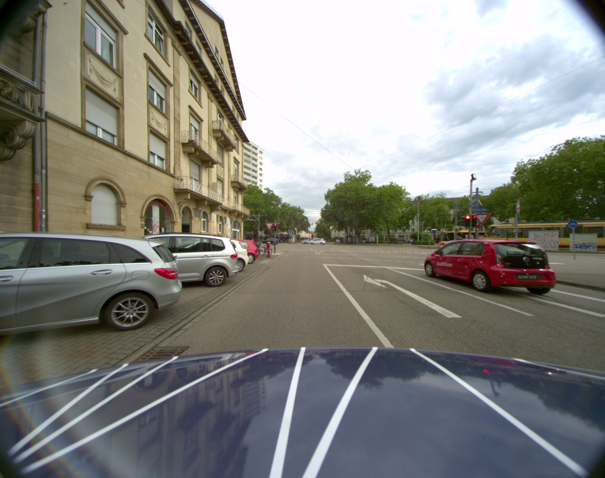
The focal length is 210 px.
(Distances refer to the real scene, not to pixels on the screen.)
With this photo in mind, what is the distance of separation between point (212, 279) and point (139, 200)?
8275mm

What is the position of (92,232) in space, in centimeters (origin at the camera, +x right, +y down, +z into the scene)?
(-876, -38, 882)

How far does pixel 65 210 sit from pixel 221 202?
1251 cm

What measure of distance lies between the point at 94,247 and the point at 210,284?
3.49 metres

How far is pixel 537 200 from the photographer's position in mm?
43808

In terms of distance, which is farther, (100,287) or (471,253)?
(471,253)

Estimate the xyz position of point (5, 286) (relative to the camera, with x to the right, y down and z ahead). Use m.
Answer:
(-3.89, 0.59, 2.77)

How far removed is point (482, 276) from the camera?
18.6 ft

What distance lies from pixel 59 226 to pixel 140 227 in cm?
373

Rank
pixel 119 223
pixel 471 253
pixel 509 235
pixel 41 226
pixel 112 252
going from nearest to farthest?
pixel 112 252
pixel 471 253
pixel 41 226
pixel 119 223
pixel 509 235

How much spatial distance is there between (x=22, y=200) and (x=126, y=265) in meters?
6.76

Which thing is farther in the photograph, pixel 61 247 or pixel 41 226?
pixel 41 226

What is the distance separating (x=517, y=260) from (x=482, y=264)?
69cm

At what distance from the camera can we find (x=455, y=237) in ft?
120

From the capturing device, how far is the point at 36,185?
6.91m

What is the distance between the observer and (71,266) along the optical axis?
3.15 metres

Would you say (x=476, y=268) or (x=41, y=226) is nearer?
(x=476, y=268)

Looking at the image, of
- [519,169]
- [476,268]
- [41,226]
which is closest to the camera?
[476,268]

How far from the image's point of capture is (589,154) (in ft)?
124

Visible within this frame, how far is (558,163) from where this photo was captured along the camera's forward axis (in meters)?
38.0

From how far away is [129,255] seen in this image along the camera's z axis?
141 inches

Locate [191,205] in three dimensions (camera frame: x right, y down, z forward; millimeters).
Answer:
(-8678, -2808, 16493)

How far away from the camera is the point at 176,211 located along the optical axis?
1448cm
